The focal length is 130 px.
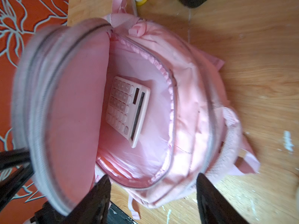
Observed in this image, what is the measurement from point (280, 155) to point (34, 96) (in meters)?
0.336

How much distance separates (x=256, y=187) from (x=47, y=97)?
0.322 meters

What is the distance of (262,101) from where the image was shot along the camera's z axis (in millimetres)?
199

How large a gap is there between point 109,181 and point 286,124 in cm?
25.6

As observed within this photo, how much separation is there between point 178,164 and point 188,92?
0.339ft

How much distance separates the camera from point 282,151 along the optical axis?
18.8cm

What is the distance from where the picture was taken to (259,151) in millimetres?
203

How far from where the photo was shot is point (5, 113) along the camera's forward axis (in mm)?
484

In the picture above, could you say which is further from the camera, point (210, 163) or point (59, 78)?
point (210, 163)

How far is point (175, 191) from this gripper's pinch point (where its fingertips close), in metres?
0.131

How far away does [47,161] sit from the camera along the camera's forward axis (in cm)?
14.5

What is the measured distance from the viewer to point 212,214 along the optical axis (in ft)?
0.240

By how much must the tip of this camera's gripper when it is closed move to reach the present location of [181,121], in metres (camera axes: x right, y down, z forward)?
(0.044, -0.036, 0.085)

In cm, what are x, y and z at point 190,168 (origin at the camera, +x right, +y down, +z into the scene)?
(6.1, 7.9, 18.8)

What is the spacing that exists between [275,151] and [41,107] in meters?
0.321

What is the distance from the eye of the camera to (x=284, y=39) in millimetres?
181

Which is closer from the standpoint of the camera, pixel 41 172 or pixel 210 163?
pixel 41 172

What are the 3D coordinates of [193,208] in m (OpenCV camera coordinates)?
(0.092, 0.191, 0.267)

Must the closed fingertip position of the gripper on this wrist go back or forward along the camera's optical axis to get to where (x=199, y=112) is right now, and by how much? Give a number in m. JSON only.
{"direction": "forward", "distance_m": 0.076}

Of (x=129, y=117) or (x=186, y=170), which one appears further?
(x=129, y=117)

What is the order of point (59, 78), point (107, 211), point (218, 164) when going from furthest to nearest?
point (218, 164) → point (59, 78) → point (107, 211)

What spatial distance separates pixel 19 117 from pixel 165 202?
0.228 m

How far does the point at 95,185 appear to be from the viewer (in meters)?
0.082

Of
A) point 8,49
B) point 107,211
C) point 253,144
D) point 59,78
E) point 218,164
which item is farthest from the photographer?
point 8,49

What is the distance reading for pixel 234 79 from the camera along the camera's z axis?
0.716 ft

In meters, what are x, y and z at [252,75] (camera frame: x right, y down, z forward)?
(0.175, -0.058, 0.204)

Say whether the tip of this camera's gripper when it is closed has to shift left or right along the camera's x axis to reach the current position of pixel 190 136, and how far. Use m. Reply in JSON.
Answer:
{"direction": "right", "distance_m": 0.056}
